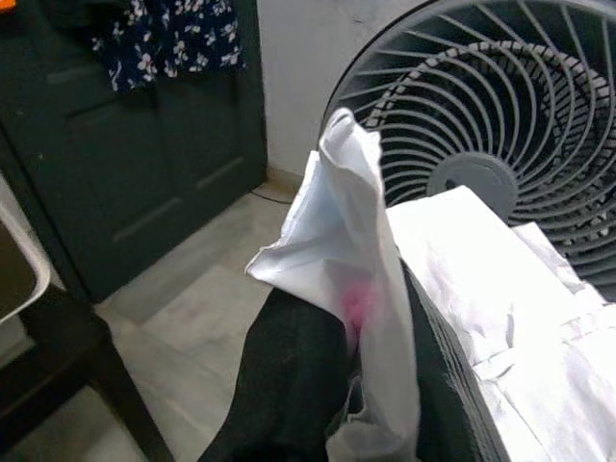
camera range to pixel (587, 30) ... 21.8 centimeters.
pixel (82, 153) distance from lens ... 88.9 centimeters.
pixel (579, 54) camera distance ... 22.1 centimeters.
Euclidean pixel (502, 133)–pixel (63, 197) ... 92.8 centimeters.
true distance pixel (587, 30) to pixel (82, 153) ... 95.0 centimeters.
